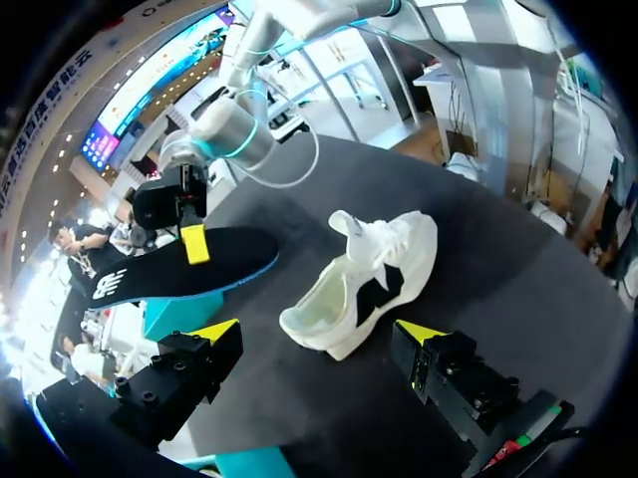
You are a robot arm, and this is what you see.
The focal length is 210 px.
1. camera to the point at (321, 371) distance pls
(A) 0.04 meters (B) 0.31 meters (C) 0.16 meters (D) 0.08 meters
(B) 0.31 meters
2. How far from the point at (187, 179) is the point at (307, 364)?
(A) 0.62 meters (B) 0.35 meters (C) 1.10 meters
(B) 0.35 meters
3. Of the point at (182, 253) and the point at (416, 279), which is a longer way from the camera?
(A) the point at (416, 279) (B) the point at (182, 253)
(A) the point at (416, 279)
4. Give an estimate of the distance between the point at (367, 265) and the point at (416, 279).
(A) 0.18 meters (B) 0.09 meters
(B) 0.09 meters
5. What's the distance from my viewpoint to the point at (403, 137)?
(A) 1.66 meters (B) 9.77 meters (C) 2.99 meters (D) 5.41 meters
(A) 1.66 meters
